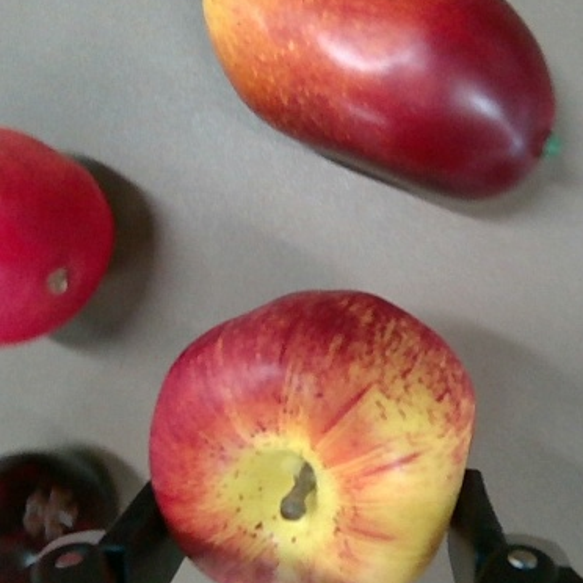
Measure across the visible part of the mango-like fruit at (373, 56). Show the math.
Real size ≈ 11.3 cm
Edge pixels: (203, 6), (556, 111)
Apparent size = √((556 - 203)² + (111 - 6)²) = 368 px
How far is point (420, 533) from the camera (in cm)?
11.8
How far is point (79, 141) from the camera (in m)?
0.246
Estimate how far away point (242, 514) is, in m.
0.122
